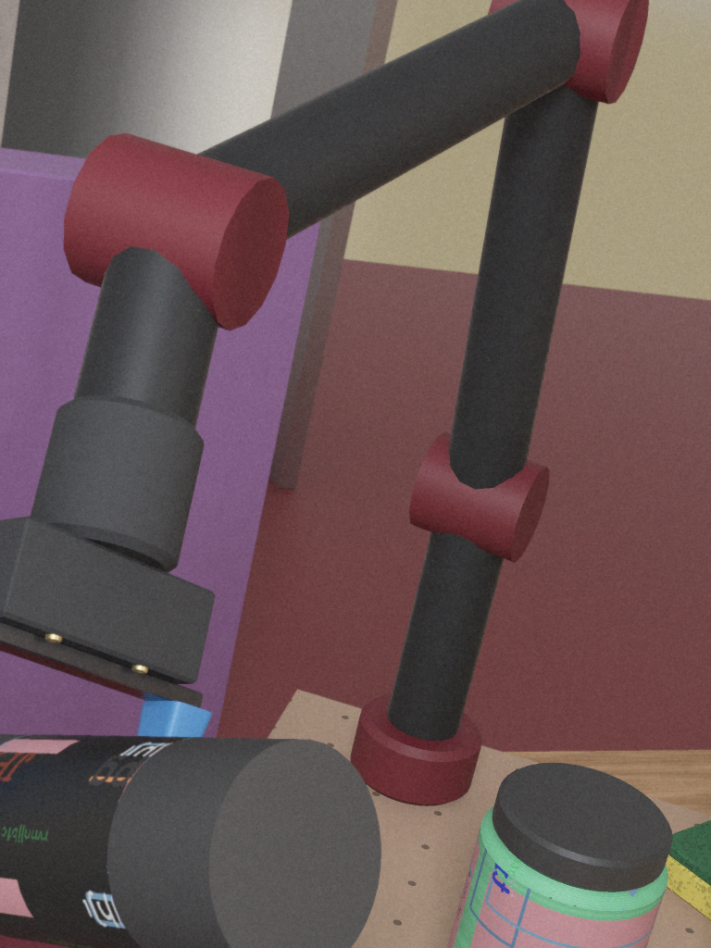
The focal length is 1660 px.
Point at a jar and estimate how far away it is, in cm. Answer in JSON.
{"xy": [565, 864], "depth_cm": 64.7}
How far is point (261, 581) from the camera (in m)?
3.128
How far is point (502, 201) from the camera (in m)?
0.769
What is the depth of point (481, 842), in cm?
67.8
